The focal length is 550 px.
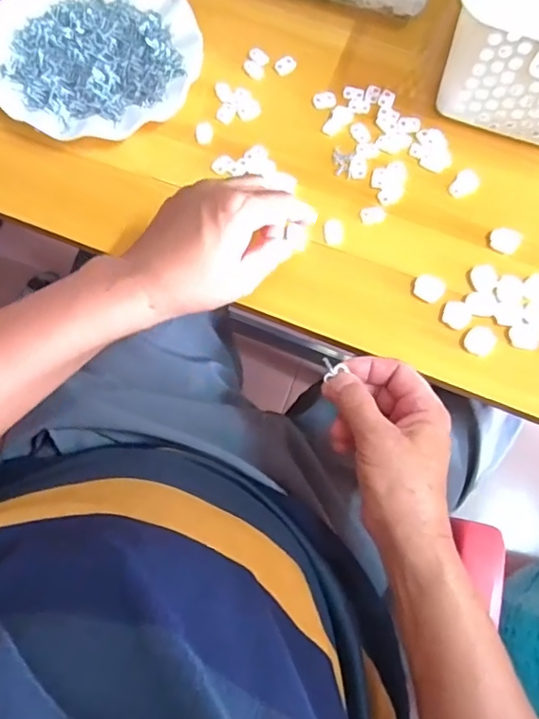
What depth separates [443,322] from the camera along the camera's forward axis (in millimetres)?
436

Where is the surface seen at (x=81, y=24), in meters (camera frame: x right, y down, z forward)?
(-0.169, -0.300, 0.495)

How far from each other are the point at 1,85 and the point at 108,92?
89 millimetres

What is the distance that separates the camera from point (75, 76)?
0.481 m

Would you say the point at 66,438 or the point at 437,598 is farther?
the point at 66,438

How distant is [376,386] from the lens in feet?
1.316

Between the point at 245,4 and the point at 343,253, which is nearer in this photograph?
the point at 343,253

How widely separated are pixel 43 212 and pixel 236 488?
0.977 ft

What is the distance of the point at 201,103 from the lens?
48.5cm

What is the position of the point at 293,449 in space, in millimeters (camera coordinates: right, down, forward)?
(21, 76, 471)

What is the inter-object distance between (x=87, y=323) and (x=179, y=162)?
0.216m

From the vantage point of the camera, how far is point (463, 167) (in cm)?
48.1

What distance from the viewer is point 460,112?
0.477m

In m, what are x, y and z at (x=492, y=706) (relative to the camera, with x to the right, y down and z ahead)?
(0.123, 0.191, 0.305)

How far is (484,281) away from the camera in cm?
44.5

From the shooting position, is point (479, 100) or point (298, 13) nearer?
point (479, 100)

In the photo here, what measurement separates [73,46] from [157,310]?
0.974ft

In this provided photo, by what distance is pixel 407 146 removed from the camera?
48.6 cm

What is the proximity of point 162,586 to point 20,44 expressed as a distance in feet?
1.559

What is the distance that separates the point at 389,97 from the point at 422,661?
17.83 inches

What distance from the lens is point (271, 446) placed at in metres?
0.462

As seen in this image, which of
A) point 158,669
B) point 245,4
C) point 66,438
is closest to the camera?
point 158,669

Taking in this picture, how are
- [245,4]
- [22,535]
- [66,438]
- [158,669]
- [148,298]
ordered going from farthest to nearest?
[245,4]
[66,438]
[148,298]
[22,535]
[158,669]
